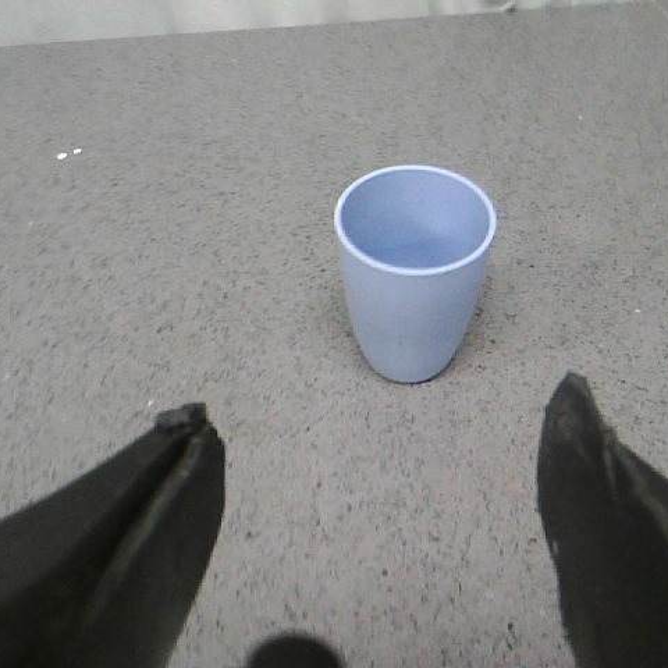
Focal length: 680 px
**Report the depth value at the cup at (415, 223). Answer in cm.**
about 37.5cm

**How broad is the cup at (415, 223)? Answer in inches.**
about 2.8in

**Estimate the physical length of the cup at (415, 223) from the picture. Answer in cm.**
about 11.7cm

